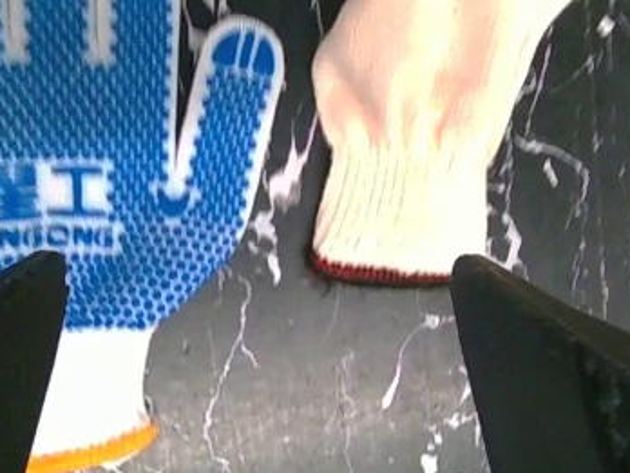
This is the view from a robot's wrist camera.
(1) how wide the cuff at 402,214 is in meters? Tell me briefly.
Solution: Just about 0.064 m.
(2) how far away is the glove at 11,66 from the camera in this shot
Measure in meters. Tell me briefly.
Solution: The glove at 11,66 sits about 0.232 m away.
